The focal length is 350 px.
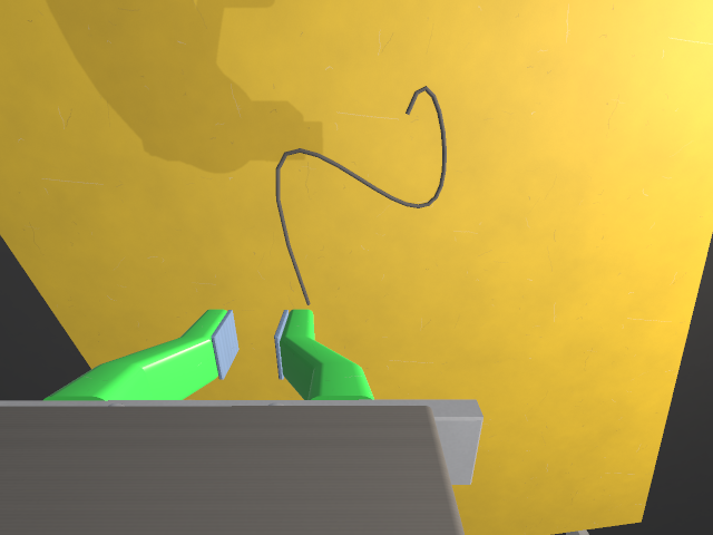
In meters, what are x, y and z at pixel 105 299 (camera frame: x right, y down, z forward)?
(-0.291, 0.037, 0.405)

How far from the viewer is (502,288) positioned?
1.349 feet

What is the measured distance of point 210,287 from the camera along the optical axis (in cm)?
40.2

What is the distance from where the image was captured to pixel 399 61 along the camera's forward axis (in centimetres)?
31.1

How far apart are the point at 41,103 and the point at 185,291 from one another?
216mm

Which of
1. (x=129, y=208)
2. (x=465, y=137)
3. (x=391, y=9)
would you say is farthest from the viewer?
(x=129, y=208)

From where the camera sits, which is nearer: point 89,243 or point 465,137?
point 465,137

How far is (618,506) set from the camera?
59.9 cm

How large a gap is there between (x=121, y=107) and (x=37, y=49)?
0.074m

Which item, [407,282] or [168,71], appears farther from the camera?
[407,282]

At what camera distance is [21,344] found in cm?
151.9

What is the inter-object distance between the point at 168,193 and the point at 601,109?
429 millimetres

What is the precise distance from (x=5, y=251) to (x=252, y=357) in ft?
4.952

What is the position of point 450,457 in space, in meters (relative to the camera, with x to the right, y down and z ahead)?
(0.021, 0.043, 0.079)

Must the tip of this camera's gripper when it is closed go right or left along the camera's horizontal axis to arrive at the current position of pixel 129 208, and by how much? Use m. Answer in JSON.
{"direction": "left", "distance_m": 0.200}

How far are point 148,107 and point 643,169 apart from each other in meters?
0.486

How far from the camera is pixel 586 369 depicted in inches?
18.39

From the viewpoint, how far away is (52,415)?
7.0 centimetres

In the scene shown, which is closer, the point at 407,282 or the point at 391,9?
the point at 391,9

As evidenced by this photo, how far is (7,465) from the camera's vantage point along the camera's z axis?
6.0 centimetres

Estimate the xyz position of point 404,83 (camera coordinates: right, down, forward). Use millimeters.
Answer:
(44, -167, 318)

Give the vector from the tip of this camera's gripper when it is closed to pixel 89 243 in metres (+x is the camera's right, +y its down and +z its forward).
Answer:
(-0.253, -0.048, 0.251)

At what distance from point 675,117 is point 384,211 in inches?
11.44

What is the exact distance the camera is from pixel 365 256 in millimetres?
390

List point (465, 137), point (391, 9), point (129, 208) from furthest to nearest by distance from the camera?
point (129, 208) → point (465, 137) → point (391, 9)

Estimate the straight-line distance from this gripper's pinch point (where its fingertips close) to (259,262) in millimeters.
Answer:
277
